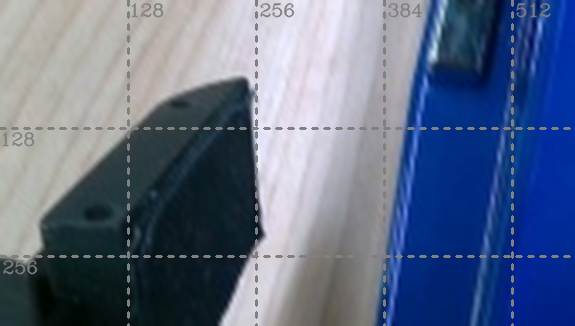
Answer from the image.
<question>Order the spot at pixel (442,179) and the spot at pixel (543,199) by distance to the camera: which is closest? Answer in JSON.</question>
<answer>{"answer": "spot at pixel (543,199)"}</answer>
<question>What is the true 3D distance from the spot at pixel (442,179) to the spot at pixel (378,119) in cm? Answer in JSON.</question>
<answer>{"answer_cm": 2.2}</answer>
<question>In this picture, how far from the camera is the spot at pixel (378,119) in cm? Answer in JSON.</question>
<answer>{"answer_cm": 13.5}</answer>
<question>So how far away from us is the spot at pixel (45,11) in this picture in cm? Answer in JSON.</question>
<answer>{"answer_cm": 15.4}</answer>
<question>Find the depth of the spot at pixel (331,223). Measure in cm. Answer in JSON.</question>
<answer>{"answer_cm": 13.0}</answer>
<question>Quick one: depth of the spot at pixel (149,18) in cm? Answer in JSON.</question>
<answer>{"answer_cm": 15.0}</answer>
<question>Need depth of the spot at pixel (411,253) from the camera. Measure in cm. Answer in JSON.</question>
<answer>{"answer_cm": 11.6}</answer>
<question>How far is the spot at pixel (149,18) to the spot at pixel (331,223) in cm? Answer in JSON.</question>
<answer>{"answer_cm": 5.6}</answer>
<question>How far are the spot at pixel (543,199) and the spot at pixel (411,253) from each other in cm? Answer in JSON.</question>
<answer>{"answer_cm": 4.0}</answer>
